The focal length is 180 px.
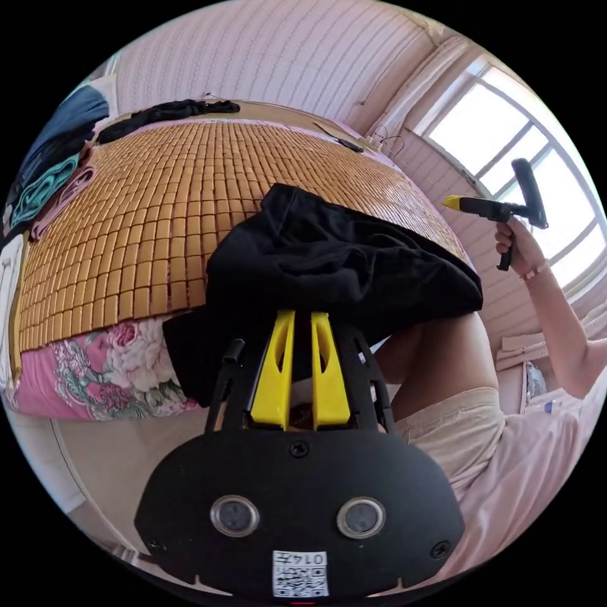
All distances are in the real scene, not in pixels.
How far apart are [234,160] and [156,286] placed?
36.9 cm

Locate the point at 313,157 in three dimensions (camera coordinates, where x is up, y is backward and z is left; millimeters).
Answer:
(517, -474, -30)

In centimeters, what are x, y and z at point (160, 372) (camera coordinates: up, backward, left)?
(-6.9, -15.0, 15.9)

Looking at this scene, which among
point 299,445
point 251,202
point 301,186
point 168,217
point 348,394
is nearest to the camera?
point 299,445

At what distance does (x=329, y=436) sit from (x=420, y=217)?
880 mm

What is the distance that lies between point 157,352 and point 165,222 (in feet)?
0.64

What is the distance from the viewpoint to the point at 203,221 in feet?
0.75

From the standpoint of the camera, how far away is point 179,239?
0.20 m

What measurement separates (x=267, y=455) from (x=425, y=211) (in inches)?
43.48

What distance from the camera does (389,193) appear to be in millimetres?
595

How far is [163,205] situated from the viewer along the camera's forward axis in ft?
0.68

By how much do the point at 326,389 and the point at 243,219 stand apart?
0.28 metres

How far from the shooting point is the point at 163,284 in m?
0.18

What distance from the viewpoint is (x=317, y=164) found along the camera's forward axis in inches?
18.12

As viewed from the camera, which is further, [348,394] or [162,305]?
[162,305]

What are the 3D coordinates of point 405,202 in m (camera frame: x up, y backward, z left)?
(0.472, -0.625, -0.442)

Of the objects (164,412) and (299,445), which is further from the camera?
(164,412)

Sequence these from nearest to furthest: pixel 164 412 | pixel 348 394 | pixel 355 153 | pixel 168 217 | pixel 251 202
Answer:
pixel 348 394 < pixel 164 412 < pixel 168 217 < pixel 251 202 < pixel 355 153

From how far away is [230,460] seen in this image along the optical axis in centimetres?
4.0

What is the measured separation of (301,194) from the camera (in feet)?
0.98

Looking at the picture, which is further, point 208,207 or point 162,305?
point 208,207

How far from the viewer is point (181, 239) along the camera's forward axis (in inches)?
8.13

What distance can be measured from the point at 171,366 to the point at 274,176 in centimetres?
43.6
